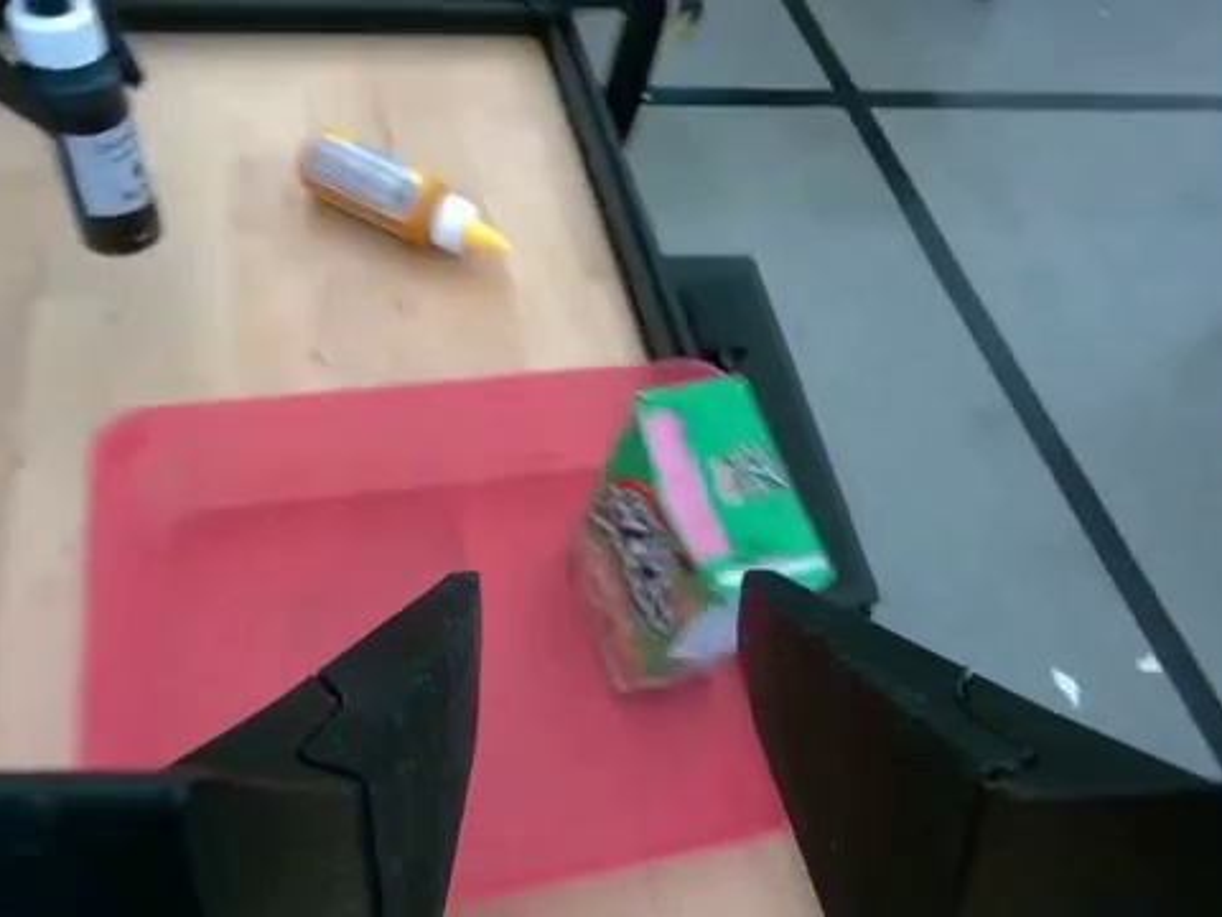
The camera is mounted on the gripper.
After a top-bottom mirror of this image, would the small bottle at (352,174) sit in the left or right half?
left
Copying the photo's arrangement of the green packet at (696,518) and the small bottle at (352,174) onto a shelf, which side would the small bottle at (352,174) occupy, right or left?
left
